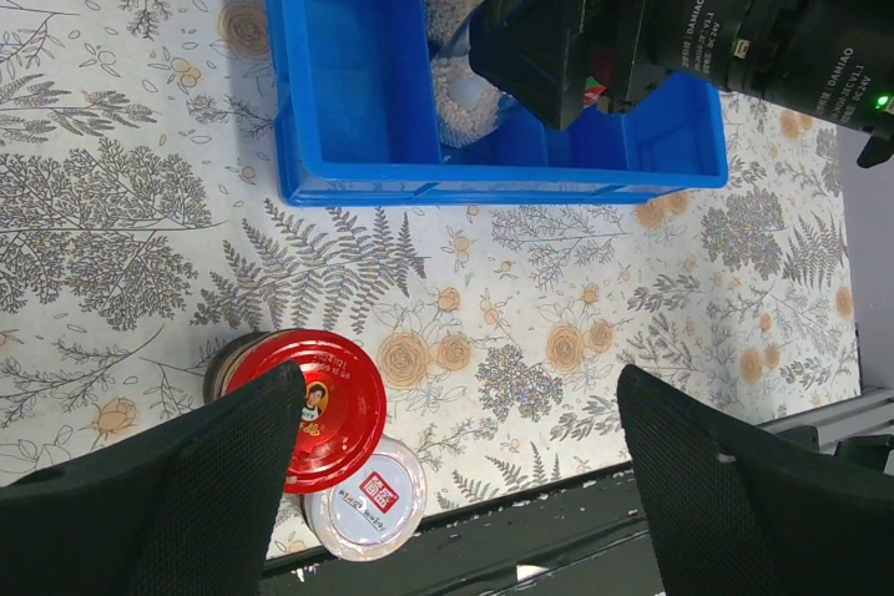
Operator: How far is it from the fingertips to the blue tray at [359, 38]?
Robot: It's 314 millimeters.
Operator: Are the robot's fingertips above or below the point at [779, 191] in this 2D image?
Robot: In the 2D image, the robot's fingertips are below the point at [779, 191].
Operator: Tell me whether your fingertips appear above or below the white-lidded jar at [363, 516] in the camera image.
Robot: The fingertips appear above the white-lidded jar at [363, 516] in the camera image.
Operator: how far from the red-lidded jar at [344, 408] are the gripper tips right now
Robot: I'd put it at 90 millimeters.
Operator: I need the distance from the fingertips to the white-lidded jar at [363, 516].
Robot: It measures 150 millimeters.
